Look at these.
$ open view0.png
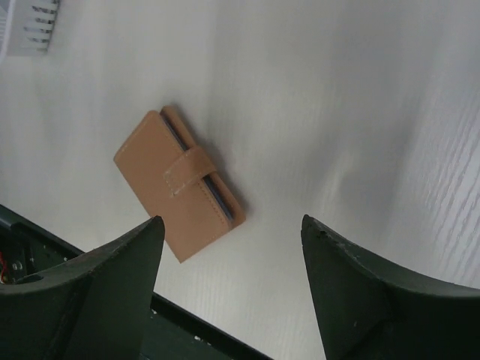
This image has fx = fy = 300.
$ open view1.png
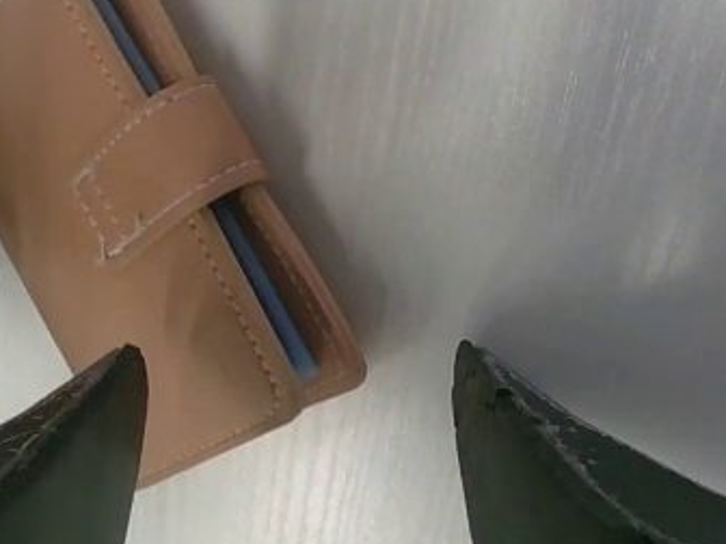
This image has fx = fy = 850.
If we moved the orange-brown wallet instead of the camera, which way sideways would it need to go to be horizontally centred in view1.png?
right

